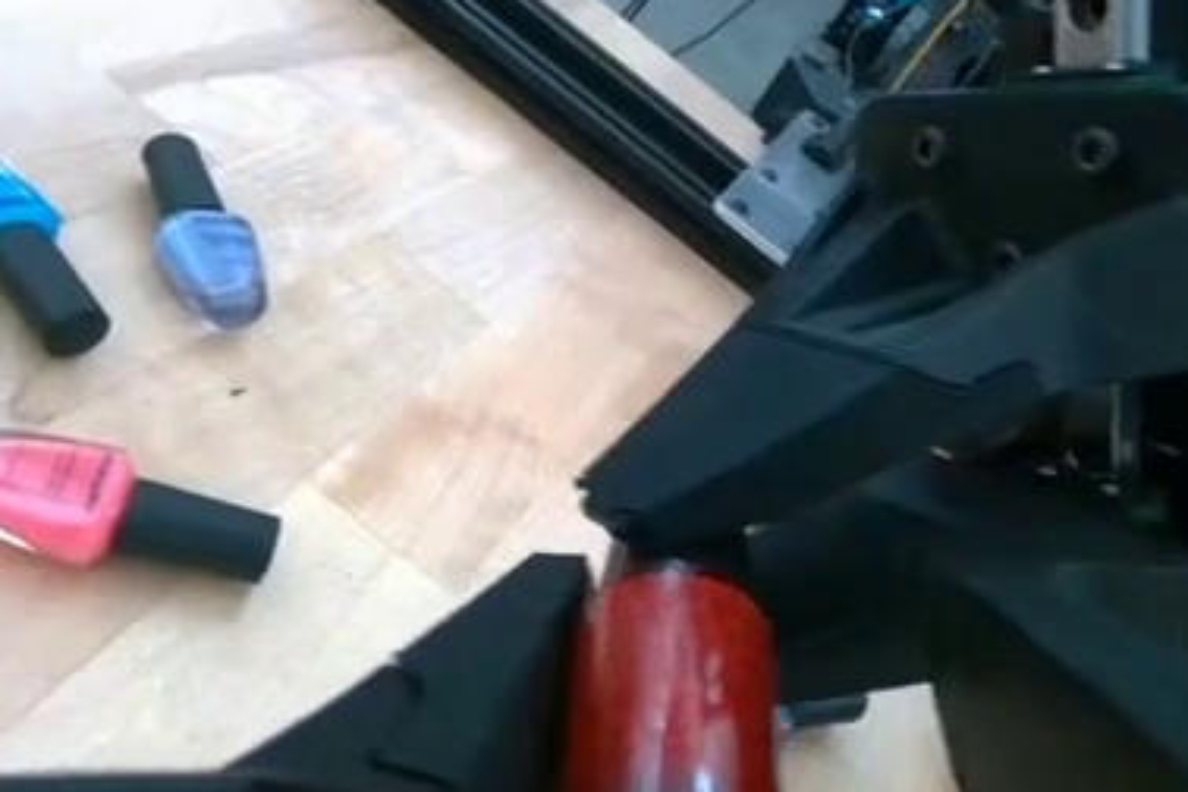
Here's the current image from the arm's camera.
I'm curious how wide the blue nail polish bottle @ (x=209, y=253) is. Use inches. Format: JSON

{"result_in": 0.9}

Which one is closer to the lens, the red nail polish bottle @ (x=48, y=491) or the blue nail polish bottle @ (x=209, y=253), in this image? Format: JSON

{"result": "red nail polish bottle"}

